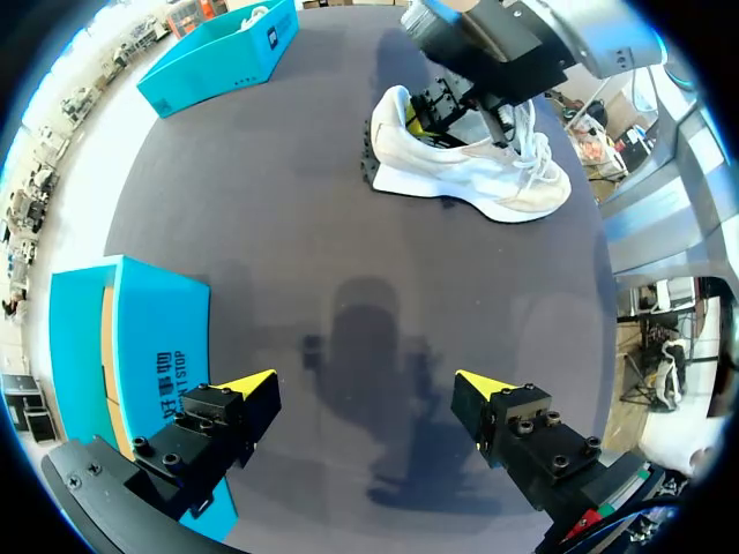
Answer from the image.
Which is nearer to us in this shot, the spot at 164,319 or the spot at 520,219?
The spot at 164,319
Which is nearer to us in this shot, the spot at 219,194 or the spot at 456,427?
The spot at 456,427
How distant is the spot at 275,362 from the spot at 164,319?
Approx. 13.0 cm
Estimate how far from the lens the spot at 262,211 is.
Approx. 27.6 cm
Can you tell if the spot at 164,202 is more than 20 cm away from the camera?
Yes
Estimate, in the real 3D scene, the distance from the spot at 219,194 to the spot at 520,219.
Approx. 40.7 cm
